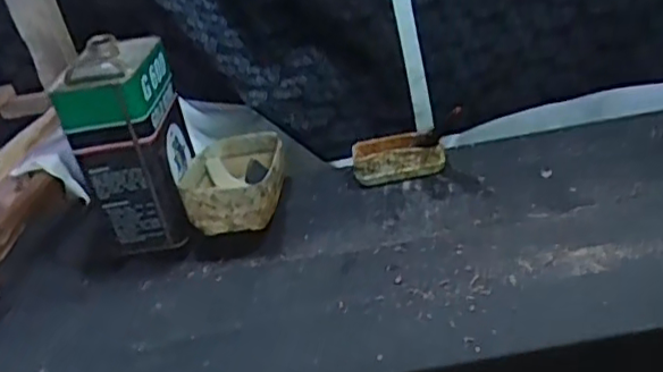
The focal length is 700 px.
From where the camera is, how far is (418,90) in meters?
1.146

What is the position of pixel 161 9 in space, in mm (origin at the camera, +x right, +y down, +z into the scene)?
(-260, -271, 1091)

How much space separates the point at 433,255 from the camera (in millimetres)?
773

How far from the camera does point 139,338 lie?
2.532 feet

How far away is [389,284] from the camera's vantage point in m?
0.764

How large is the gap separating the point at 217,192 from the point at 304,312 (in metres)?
0.226

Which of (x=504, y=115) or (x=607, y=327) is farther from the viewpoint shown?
(x=504, y=115)

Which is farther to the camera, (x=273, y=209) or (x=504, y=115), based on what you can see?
(x=504, y=115)

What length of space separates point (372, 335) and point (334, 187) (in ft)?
1.154

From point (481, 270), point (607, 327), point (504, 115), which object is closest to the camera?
point (607, 327)

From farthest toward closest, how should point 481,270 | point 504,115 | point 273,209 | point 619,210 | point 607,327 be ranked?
point 504,115 → point 273,209 → point 619,210 → point 481,270 → point 607,327

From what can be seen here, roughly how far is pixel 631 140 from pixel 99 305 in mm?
732

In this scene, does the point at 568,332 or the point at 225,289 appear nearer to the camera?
the point at 568,332

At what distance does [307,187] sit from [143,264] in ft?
0.796

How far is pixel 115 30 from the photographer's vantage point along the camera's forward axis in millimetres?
1104

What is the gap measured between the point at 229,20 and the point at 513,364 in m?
0.777

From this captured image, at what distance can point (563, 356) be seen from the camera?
63.1 centimetres

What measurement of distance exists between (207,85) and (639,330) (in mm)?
813

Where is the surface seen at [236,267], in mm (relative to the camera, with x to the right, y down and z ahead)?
(-121, 104, 903)

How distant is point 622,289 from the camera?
66.6 cm

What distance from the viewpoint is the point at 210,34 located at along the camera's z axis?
1.144 m

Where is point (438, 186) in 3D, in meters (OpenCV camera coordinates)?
(0.146, 0.001, 0.942)

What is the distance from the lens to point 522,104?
1.151 metres
